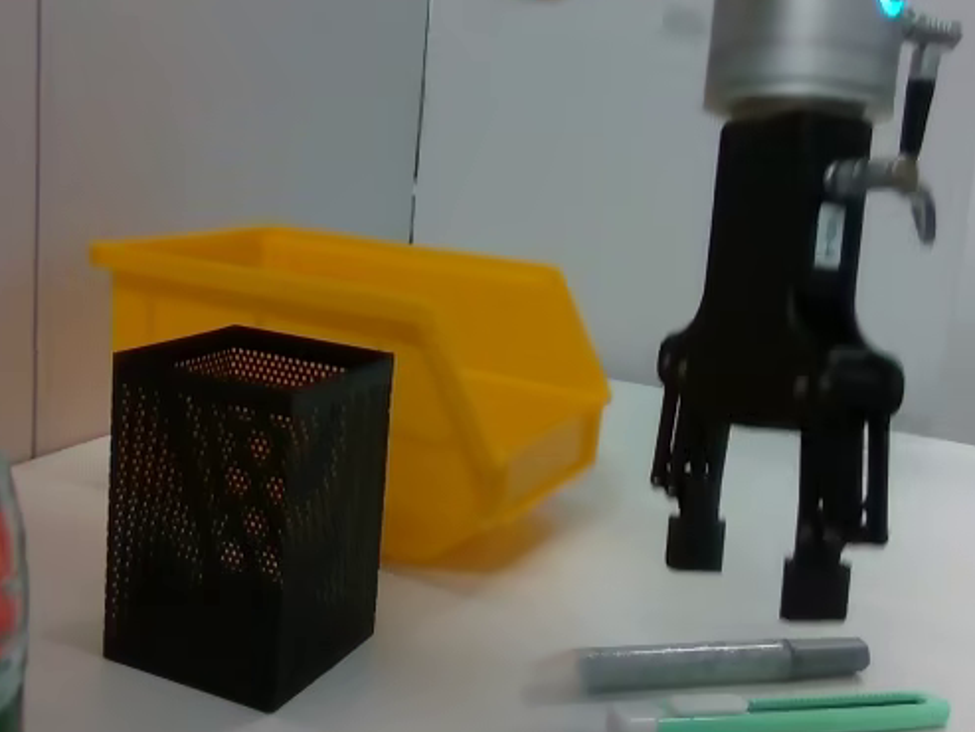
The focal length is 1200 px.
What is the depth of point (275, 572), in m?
0.387
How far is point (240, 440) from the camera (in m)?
0.384
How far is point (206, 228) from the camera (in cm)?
72.0
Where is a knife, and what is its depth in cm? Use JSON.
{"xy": [776, 719], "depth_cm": 39.9}
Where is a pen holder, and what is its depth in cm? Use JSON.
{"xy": [246, 507], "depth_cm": 38.8}
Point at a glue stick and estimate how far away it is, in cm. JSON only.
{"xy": [724, 661], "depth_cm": 43.6}
